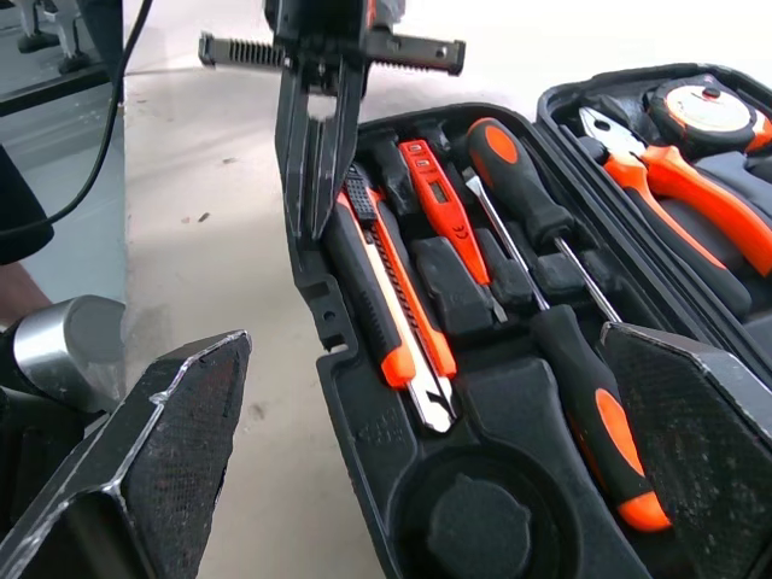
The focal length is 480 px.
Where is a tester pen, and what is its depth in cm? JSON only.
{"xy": [436, 204], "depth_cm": 23.4}
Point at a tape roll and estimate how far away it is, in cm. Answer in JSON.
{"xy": [709, 111], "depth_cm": 25.5}
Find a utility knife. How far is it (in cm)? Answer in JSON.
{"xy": [392, 315], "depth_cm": 19.3}
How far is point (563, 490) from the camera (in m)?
0.154
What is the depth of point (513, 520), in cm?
15.2
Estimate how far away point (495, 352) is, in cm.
19.4
